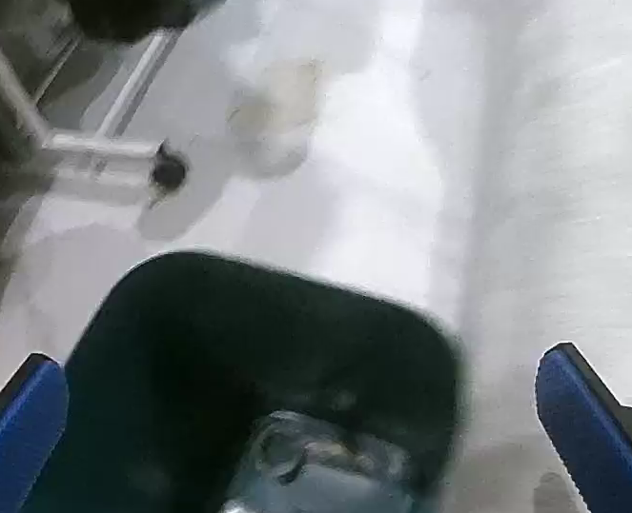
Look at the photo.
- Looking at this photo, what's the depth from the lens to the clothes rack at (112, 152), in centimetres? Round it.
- 73 centimetres.
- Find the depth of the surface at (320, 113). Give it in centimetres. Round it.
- 79 centimetres.
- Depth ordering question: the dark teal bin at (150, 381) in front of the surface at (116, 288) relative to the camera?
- No.
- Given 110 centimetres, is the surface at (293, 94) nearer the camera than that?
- Yes.
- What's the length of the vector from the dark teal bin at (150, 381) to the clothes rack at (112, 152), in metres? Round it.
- 0.42 metres.
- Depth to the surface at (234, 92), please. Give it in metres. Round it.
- 0.84 metres.
